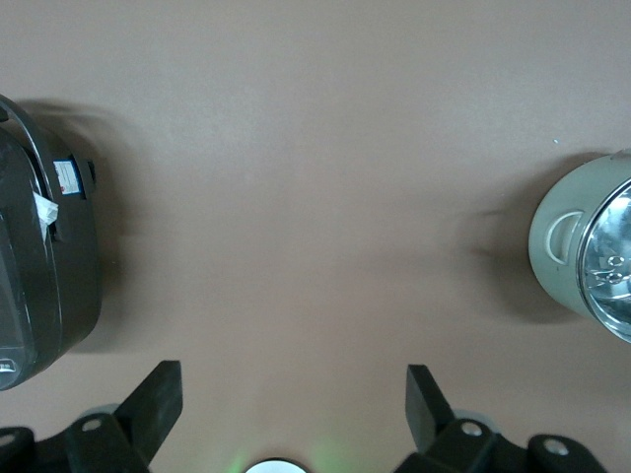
Question: depth check: the point at [493, 360] vs the point at [174, 77], which is farther
Answer: The point at [493, 360]

Question: How far back from the lens is the point at [343, 181] in centimeters? Roughly is fine. Don't use digits.
Answer: Fifty-nine centimetres

Question: What's the z-distance of the point at [512, 279] from the camera in centimeters? Roughly is fine. Don't use digits.
Answer: Sixty-two centimetres

Question: Give me the depth of the point at [249, 269]. (in centimeters) Roughly is fine. Don't use digits.
Answer: Sixty-three centimetres

Question: Find the distance between the point at [490, 232] and the camera. (in centimeters) Roughly is fine. Don't use digits.
Answer: Sixty-one centimetres

Question: How far from the camera would you say the point at [504, 415] is in centimeters? Roughly is fine. Don't use digits.
Answer: Sixty-eight centimetres

